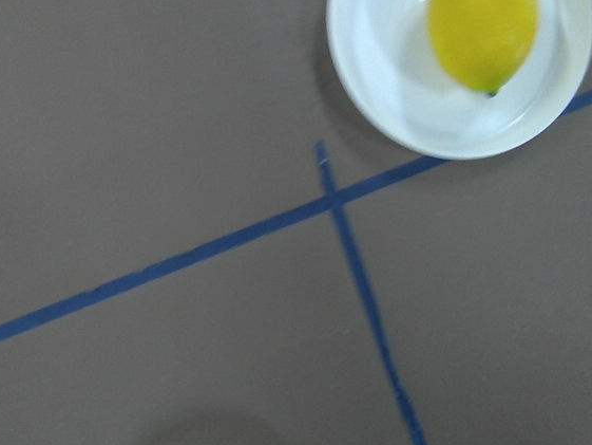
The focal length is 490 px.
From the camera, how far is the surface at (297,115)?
Estimated at 34.2 centimetres.
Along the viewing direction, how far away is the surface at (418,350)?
I'd say 34.7 centimetres.
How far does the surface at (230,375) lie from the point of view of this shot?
I'd estimate 33.4 centimetres.
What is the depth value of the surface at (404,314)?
The surface at (404,314) sits about 34.7 centimetres away.
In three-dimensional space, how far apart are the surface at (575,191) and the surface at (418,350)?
16.3 centimetres or so.
